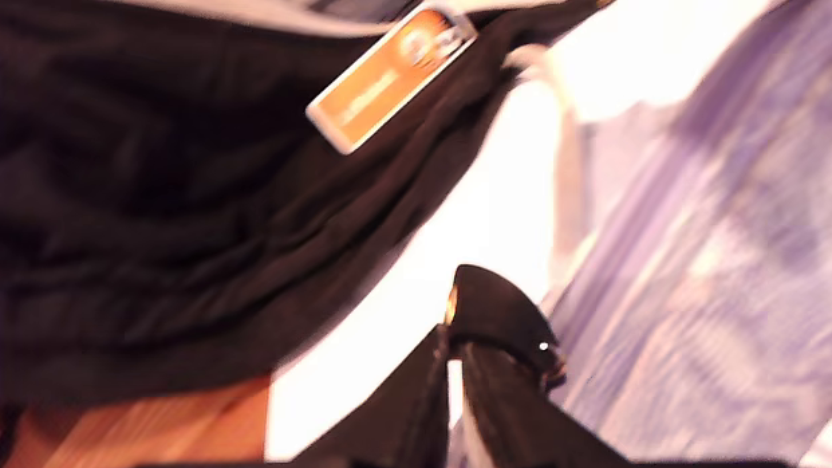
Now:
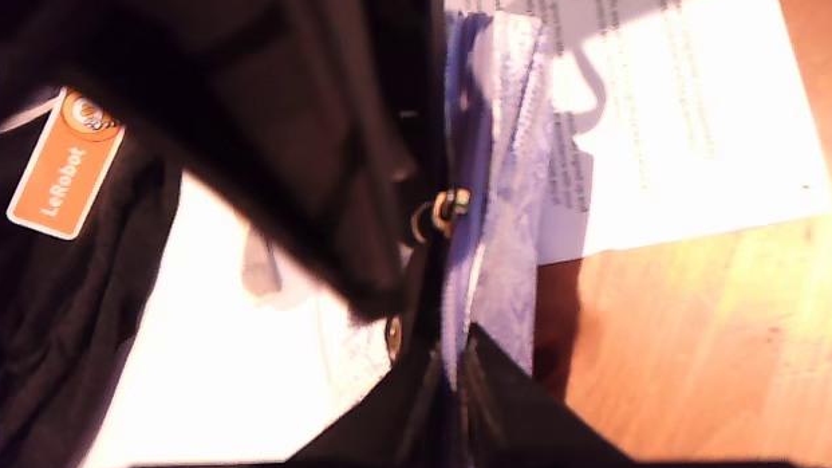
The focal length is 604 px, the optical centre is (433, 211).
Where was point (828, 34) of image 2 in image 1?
out of view
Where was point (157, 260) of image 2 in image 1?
[449, 190]
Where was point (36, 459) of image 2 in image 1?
[268, 331]
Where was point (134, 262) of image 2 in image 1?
[434, 181]
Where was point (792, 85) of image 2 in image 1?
out of view
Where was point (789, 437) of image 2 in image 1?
out of view
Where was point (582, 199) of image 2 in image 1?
out of view
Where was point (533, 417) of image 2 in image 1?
on the gripper
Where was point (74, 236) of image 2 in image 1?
[354, 149]
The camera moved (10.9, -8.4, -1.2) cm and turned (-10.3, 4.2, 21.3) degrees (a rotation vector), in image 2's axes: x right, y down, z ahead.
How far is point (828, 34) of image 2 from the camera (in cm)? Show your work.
Same point in image 1: out of view, so can't triangulate
Depth by eye: about 18.3 cm
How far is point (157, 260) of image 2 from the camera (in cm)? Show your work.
Same point in image 1: (449, 190)
Lens distortion: small
With the camera's turn undone = (449, 190) rotated by (10.3, -4.2, -21.3) degrees = (376, 86)
Parallax in x = 376 - 157 = 219 px
Pixels from centre = 376 - 433 = -57 px
Depth = (focal length * move right - pixels from centre * move ahead) / parallax = (604 * 10.9 - (-57) * (-1.2)) / 219 = (6583.6 - 68.4) / 219 = 6515.2 / 219 = 29.7 cm
